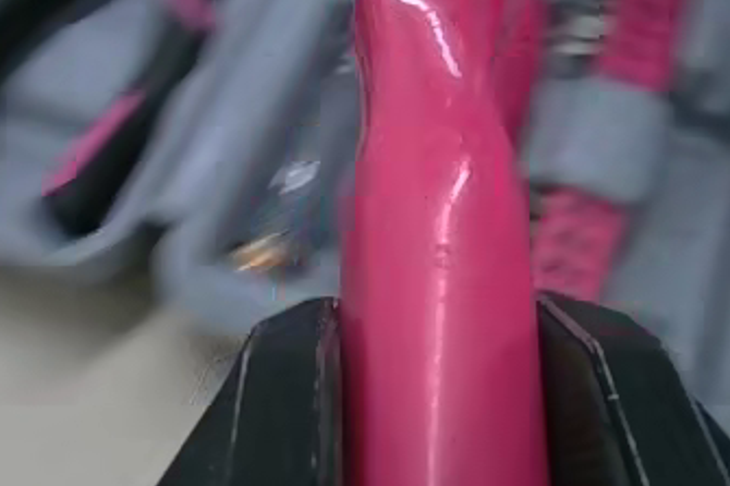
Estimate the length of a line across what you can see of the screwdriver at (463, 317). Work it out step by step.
True size ≈ 1.9 cm
Opposite edges: (343, 320), (535, 316)
Size in pixels = √((535 - 343)² + (320 - 316)²) = 192 px
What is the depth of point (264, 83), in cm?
20.8
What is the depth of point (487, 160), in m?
0.091
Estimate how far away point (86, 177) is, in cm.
18.6
